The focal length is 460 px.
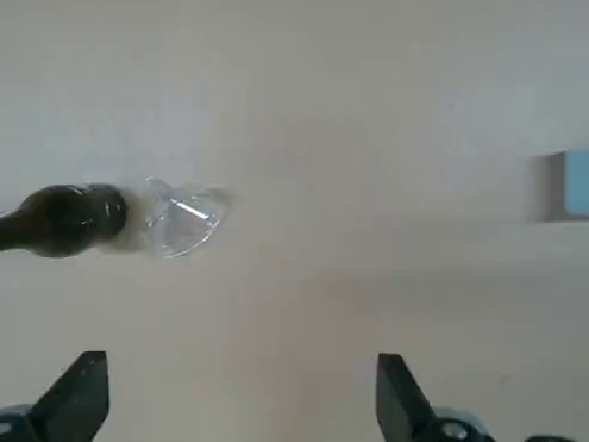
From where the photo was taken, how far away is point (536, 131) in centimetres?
66.5

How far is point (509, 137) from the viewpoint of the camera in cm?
66.4

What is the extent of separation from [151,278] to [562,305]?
23.49 inches

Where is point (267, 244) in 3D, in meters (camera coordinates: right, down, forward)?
(-0.040, 0.034, 0.661)

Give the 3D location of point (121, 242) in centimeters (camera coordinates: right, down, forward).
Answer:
(-24.8, 3.1, 65.0)

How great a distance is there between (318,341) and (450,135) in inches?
13.74

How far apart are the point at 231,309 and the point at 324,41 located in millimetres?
401

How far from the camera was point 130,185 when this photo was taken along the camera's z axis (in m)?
0.643

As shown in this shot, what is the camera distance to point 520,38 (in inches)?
25.65

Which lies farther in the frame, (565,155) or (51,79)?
(565,155)

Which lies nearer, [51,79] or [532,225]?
[51,79]

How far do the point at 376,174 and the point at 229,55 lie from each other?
266mm

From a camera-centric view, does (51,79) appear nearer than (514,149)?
Yes

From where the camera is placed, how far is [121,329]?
0.662 meters

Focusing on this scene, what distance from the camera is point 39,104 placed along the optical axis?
24.63 inches

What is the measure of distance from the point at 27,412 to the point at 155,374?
613 millimetres

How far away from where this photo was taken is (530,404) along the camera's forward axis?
2.300 feet

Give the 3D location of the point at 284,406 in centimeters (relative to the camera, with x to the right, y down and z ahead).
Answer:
(-1.5, 27.3, 68.4)

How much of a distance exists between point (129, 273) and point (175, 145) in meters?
0.195

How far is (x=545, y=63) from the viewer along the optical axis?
0.657m

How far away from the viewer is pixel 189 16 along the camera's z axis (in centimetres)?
62.6
